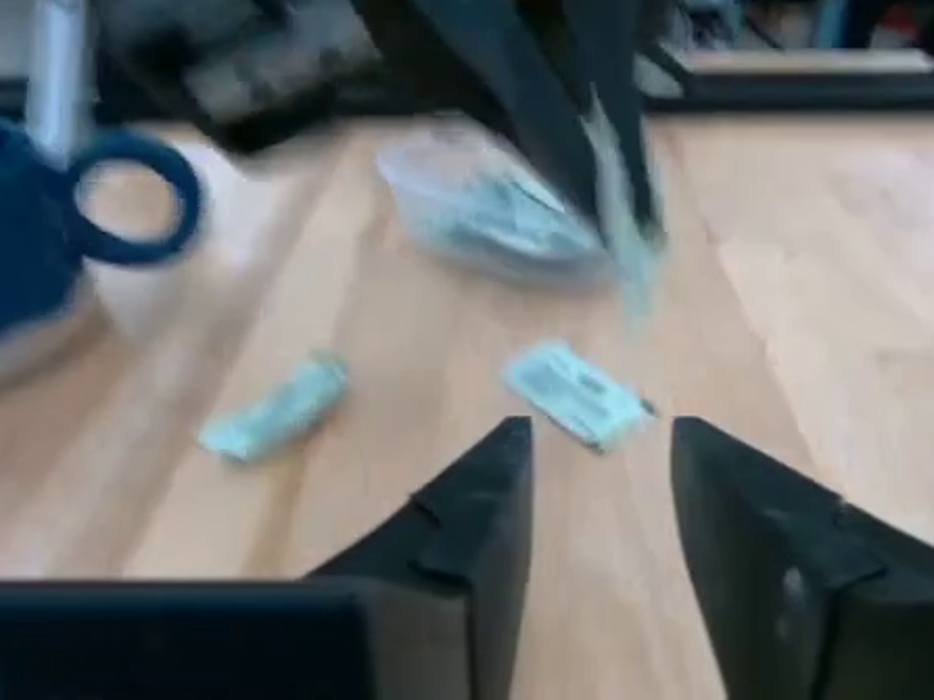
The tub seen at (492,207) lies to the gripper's left.
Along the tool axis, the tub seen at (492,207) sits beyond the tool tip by 25.5 centimeters.
